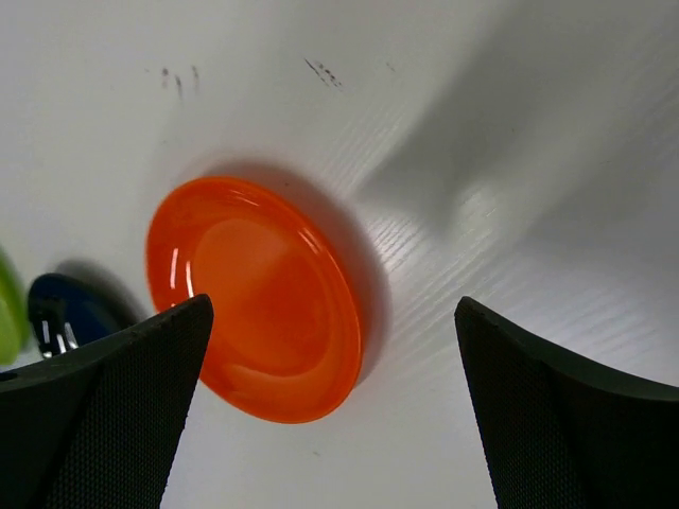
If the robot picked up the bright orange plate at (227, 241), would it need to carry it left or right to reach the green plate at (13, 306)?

left

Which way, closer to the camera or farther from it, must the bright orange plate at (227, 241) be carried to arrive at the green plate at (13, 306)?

farther

